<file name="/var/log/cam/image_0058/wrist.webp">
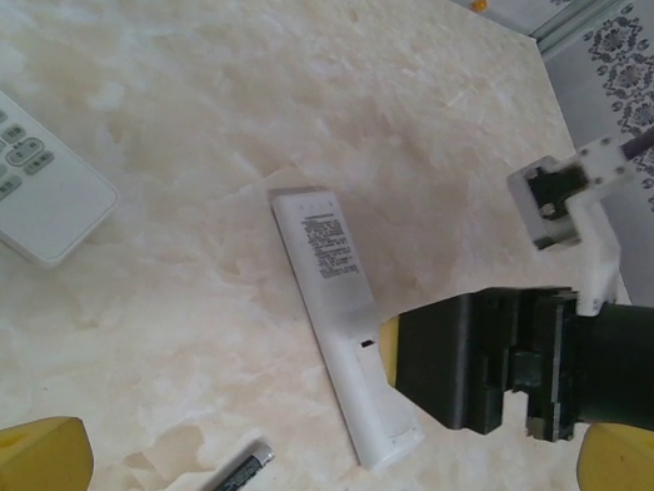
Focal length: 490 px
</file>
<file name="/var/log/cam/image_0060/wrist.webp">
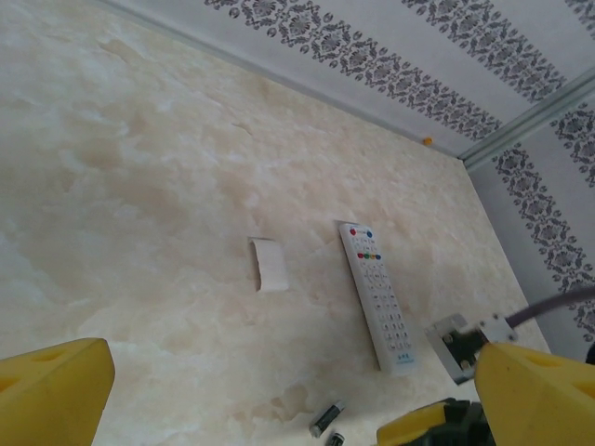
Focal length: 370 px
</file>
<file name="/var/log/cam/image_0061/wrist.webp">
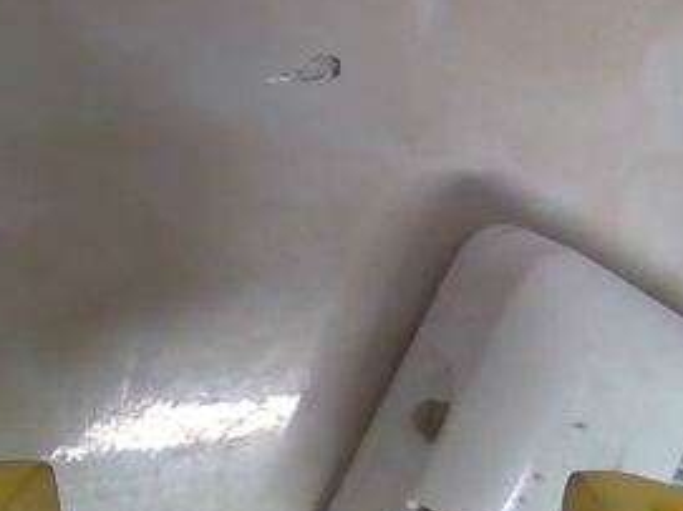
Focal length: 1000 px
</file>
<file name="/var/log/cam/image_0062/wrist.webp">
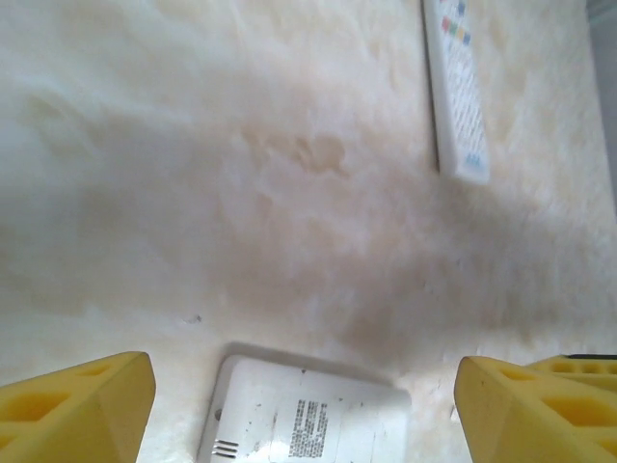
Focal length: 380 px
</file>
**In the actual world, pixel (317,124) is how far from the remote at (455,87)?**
14.6 centimetres

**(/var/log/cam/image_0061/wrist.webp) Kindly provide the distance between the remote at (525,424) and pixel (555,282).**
1.8 centimetres

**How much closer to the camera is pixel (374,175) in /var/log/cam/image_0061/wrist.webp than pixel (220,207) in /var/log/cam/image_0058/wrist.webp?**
18.6 centimetres

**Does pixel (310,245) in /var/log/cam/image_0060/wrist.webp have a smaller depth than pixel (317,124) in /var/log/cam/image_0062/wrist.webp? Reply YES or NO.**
NO

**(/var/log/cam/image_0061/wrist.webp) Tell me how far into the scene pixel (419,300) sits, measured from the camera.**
13.2 centimetres

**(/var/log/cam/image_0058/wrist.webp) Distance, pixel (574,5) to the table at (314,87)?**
53.0 centimetres

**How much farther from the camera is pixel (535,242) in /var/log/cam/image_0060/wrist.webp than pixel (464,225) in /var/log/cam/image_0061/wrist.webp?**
63.5 centimetres

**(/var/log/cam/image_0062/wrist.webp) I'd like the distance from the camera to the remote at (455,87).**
31.2 centimetres

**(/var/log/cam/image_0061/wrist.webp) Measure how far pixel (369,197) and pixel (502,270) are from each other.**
1.9 centimetres

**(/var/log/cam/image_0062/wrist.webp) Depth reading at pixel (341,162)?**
25.0 centimetres

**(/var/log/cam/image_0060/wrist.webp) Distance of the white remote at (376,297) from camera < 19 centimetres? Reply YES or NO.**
NO

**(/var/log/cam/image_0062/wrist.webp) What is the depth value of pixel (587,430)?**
5.9 centimetres

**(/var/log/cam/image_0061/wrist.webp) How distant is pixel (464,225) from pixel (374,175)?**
1.7 centimetres

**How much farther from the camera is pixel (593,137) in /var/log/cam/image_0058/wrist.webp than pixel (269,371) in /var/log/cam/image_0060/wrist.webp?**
39.6 centimetres

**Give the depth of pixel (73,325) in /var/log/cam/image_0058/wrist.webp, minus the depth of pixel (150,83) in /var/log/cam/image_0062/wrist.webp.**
5.4 centimetres

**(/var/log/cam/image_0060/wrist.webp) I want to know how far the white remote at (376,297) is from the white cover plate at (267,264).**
13.8 centimetres

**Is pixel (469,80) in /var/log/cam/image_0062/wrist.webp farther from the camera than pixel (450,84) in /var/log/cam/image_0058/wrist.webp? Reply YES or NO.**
NO

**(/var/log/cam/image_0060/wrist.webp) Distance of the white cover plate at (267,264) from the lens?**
37.0 centimetres

